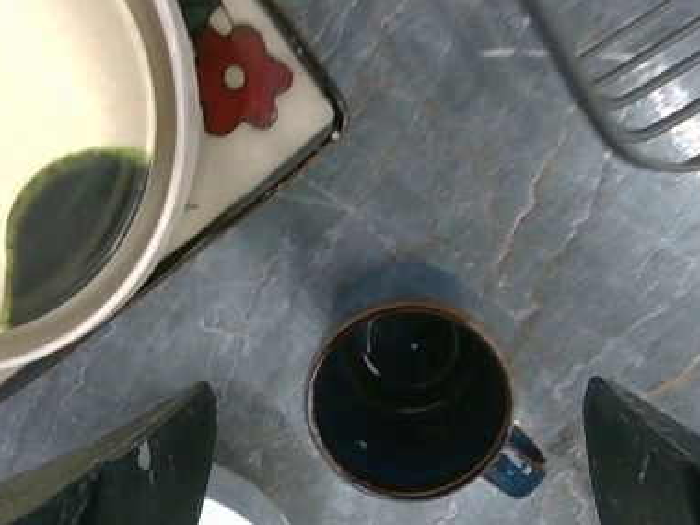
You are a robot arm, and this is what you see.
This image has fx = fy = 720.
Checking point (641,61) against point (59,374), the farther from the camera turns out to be point (59,374).
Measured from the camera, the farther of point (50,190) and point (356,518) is point (356,518).
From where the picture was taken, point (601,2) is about 26.3 cm away.
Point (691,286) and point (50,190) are 24.3 cm apart.
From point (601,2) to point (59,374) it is 25.9 cm.
